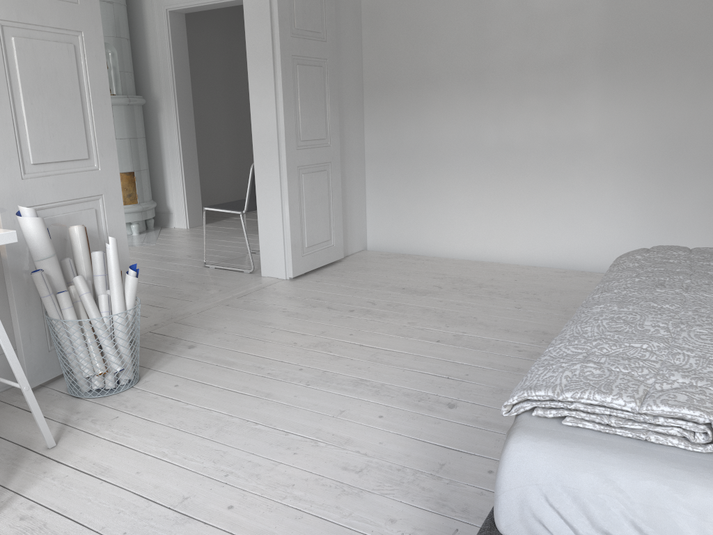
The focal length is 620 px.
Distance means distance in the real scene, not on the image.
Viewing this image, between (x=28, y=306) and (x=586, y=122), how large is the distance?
3.49 meters

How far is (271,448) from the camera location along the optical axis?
6.92 feet

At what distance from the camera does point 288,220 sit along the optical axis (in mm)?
4159

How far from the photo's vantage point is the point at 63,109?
2.65 meters

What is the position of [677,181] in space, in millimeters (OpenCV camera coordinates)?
(2046, -534, 3932)

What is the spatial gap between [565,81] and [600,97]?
25cm

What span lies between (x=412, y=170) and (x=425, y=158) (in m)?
0.14

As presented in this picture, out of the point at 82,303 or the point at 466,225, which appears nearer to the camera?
the point at 82,303

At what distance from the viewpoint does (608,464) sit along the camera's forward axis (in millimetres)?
1040

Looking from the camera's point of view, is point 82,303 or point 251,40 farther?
point 251,40

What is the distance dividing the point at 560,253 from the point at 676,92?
4.14 feet

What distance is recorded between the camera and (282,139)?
159 inches

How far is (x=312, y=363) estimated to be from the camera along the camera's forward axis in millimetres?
2822

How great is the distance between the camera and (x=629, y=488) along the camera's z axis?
101 cm

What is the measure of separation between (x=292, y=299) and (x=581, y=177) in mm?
2136

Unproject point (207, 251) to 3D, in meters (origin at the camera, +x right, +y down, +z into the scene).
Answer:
(-1.29, -0.12, 5.33)

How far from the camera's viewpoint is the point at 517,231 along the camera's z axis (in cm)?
454

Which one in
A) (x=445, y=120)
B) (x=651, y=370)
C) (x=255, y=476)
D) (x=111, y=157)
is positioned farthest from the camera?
(x=445, y=120)

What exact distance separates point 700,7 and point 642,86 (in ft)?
1.71

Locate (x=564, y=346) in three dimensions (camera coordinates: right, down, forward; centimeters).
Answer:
(47, 18, 139)

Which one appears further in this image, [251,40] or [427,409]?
[251,40]

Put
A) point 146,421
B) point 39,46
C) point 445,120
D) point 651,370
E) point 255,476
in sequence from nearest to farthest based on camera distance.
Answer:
point 651,370, point 255,476, point 146,421, point 39,46, point 445,120

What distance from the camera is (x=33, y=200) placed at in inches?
99.8
